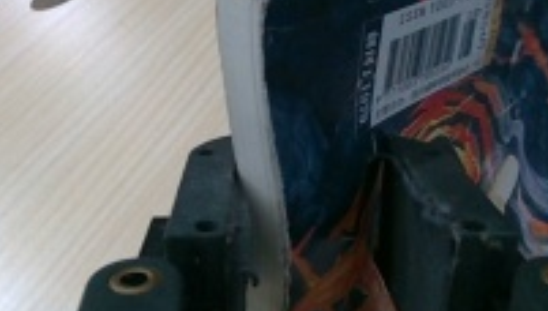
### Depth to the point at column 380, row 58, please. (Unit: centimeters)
About 9.6 cm from the camera.

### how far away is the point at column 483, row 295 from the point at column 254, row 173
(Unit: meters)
The distance is about 0.036 m.

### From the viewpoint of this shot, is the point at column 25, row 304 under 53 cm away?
yes

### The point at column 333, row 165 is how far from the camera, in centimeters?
It's roughly 9.6 cm from the lens.

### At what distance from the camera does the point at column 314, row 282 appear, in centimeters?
Depth: 9.8 cm.

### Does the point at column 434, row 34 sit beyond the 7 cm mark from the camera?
yes

